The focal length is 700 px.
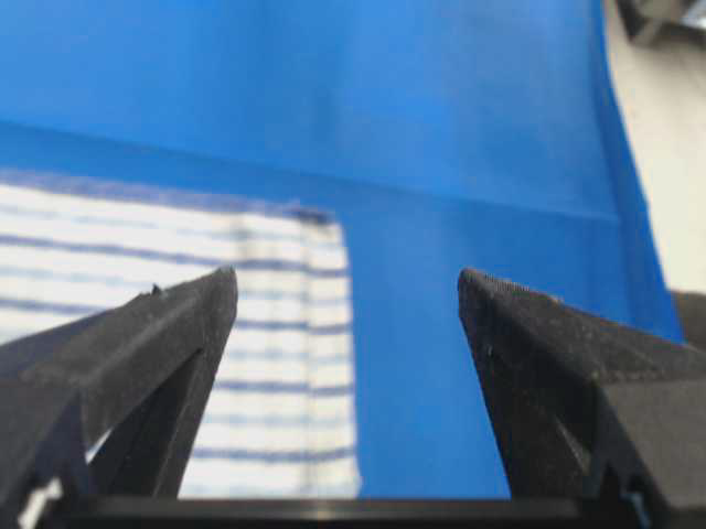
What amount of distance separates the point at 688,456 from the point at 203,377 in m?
0.091

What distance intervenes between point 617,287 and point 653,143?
1349 millimetres

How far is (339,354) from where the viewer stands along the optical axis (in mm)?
298

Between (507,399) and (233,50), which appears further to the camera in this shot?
(233,50)

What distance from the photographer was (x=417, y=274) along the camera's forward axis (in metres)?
0.331

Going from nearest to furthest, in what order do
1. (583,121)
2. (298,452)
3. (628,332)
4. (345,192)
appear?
(628,332), (298,452), (345,192), (583,121)

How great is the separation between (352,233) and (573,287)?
0.118 m

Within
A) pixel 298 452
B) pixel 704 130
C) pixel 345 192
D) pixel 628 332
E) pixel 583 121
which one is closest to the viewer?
pixel 628 332

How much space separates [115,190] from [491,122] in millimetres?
205

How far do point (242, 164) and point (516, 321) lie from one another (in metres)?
0.226

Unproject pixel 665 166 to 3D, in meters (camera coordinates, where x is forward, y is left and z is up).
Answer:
(1.539, -0.714, 0.206)

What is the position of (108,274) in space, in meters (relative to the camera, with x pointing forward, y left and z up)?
(0.281, 0.093, -0.006)

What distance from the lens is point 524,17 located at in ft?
1.423

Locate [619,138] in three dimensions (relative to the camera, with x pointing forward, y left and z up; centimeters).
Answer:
(39.7, -15.8, 6.9)

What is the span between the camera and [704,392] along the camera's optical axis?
90 mm

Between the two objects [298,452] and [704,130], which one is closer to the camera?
[298,452]

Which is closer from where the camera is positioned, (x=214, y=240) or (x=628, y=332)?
(x=628, y=332)

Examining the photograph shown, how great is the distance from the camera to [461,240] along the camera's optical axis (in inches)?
13.67

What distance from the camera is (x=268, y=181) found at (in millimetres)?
328

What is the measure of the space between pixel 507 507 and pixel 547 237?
0.958 ft

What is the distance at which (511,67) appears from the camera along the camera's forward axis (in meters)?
0.411

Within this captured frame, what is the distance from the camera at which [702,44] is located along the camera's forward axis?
178.5cm

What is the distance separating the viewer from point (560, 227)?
14.56 inches
